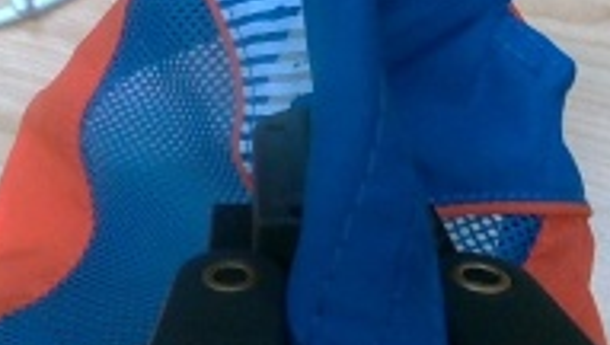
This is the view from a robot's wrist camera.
Q1. What depth would a depth sensor at the camera report for the spot at pixel (480, 142)?
A1. roughly 12.2 cm

Q2. Find the depth of the spot at pixel (407, 247).
A2. roughly 7.7 cm

Q3. The spot at pixel (237, 321) and the spot at pixel (554, 1): distance?
A3. roughly 19.9 cm

Q4. Can you estimate how far the spot at pixel (518, 305) is from the spot at pixel (68, 17)?
A4. roughly 19.3 cm

Q5. Say the depth of the spot at pixel (554, 1).
A5. roughly 23.3 cm

Q6. How far off is the spot at pixel (518, 305) from whoever took this picture?
A6. roughly 7.3 cm

Q7. Can you estimate how far the spot at pixel (1, 55) is from the spot at pixel (407, 247)?
A7. roughly 18.6 cm

Q8. closer to camera: the spot at pixel (237, 321) or the spot at pixel (1, 55)?
A8. the spot at pixel (237, 321)

